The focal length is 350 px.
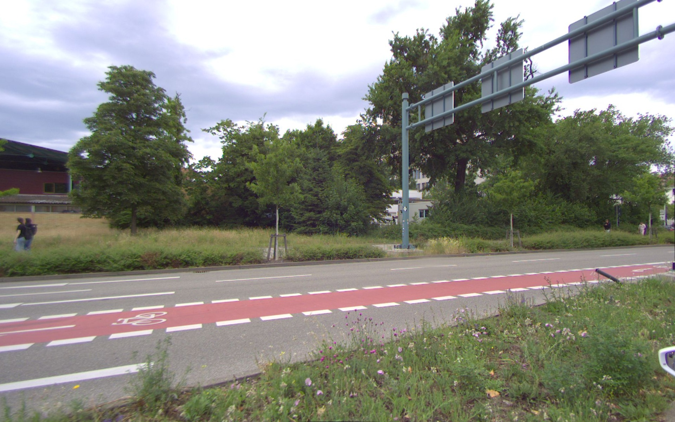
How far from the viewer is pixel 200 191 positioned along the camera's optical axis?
31196 mm

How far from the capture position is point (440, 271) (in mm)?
10828

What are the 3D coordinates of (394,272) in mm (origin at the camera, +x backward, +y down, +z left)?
(-10714, 1763, -1677)

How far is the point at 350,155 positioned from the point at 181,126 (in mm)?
15210

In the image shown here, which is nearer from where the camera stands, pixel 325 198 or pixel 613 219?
pixel 325 198

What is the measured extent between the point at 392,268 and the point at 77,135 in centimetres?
2016

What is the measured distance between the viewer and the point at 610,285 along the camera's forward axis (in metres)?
6.76

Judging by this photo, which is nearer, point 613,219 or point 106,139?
point 106,139

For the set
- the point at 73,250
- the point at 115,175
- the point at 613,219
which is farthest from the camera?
the point at 613,219

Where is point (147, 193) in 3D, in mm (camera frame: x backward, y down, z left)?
(-21874, -1219, 12202)

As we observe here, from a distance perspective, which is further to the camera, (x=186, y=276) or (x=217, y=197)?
(x=217, y=197)

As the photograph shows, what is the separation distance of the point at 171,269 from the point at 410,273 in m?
8.37

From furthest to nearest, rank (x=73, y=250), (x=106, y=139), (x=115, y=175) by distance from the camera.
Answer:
(x=115, y=175), (x=106, y=139), (x=73, y=250)

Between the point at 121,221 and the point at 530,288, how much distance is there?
31347 millimetres

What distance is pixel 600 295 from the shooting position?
5680 mm

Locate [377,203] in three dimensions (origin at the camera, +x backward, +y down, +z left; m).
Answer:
(-33.15, -0.97, -3.53)

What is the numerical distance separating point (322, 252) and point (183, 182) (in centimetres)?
1886

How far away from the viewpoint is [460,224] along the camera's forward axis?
2624cm

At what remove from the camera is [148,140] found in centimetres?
2210

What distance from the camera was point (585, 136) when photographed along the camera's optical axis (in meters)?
32.3

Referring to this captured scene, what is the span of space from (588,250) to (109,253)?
862 inches

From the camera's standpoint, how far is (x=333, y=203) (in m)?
25.3

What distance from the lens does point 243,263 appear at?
44.0 feet
